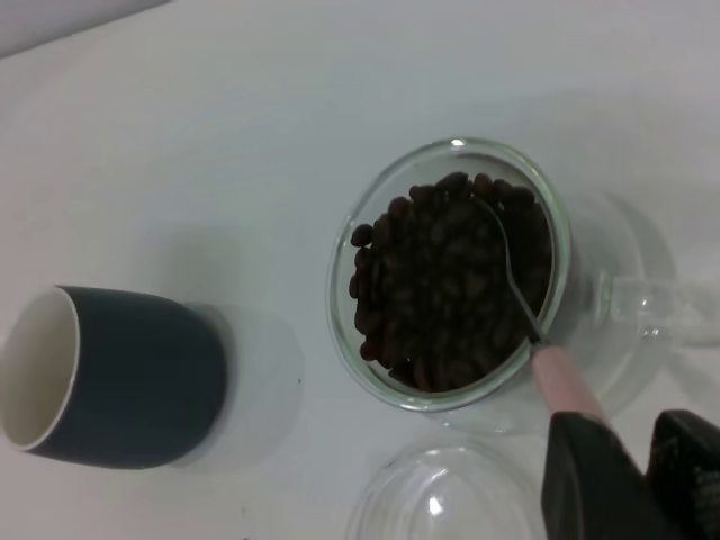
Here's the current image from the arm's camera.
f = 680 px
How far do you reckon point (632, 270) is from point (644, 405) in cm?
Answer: 4.9
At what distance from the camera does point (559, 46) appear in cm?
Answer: 29.8
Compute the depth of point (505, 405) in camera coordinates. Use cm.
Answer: 27.3
